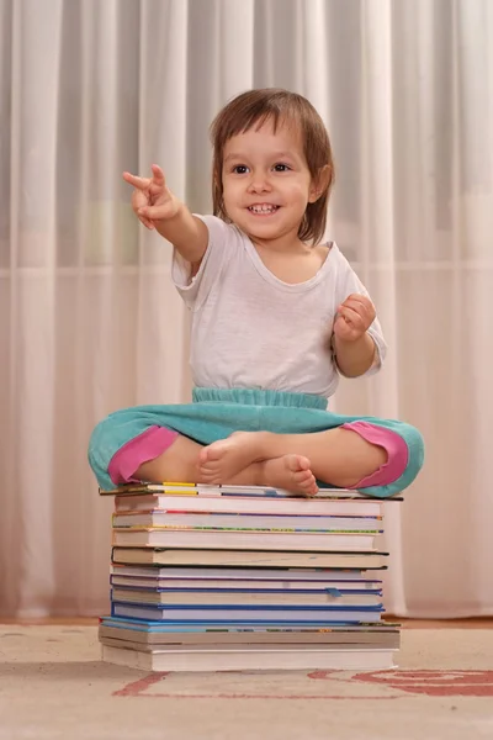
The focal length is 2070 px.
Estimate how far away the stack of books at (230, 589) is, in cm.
212.4
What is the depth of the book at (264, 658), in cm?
211.0
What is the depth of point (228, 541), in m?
2.126
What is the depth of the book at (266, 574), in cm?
212.3
